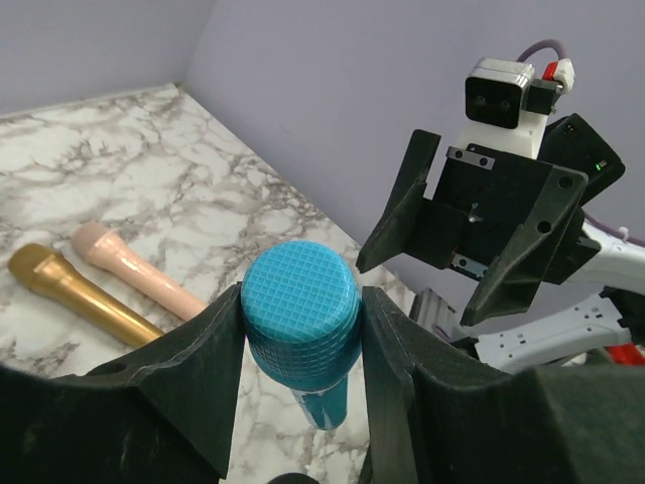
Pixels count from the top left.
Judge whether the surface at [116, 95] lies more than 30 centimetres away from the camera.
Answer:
yes
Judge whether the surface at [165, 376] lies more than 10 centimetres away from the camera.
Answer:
no
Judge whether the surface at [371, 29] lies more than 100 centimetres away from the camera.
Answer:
no
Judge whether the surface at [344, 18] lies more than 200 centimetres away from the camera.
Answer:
no
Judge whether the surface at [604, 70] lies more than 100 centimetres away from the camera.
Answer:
no
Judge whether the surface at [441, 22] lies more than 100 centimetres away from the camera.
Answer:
no
